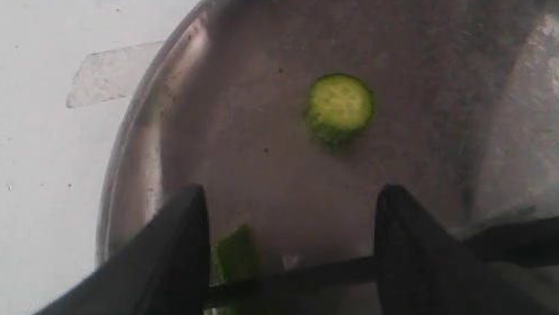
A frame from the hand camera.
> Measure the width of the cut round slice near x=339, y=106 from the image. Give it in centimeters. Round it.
Something like 3 cm.
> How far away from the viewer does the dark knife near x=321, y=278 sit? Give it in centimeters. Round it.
The depth is 19 cm.
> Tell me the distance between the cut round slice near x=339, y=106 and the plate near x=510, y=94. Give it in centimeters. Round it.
Roughly 8 cm in a straight line.
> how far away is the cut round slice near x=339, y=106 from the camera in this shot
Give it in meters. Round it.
I'd say 0.20 m.
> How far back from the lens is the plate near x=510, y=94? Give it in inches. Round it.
That's 9 in.
